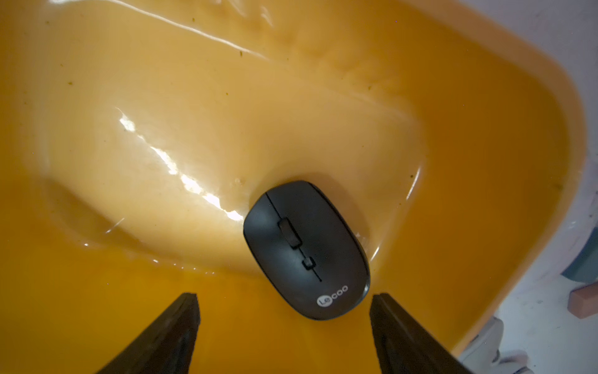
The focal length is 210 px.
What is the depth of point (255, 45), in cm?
10.8
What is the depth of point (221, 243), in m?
0.146
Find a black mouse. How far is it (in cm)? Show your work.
Pixel: (302, 242)
Endpoints: (267, 191), (347, 311)
Apparent size = sqrt((347 - 267)**2 + (311 - 191)**2) = 144 px
Actual size ~ 9.0 cm
Distance = focal length * actual size / apparent size = 210 * 9.0 / 144 = 13.1 cm
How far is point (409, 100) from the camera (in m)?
0.119
